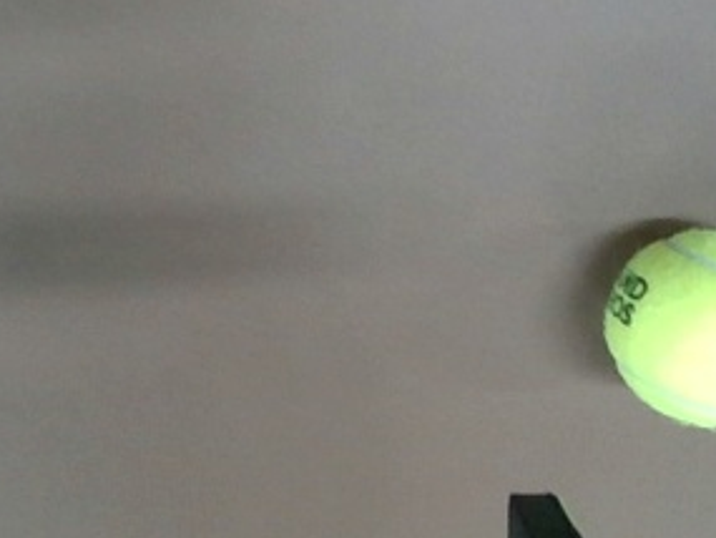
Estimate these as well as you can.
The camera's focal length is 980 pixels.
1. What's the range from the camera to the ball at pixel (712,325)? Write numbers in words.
thirteen inches
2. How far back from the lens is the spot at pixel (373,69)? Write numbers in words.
fourteen inches
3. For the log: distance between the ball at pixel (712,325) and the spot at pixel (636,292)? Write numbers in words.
one inch
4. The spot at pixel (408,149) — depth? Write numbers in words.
fourteen inches
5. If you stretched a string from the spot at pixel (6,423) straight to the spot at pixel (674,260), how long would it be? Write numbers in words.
ten inches
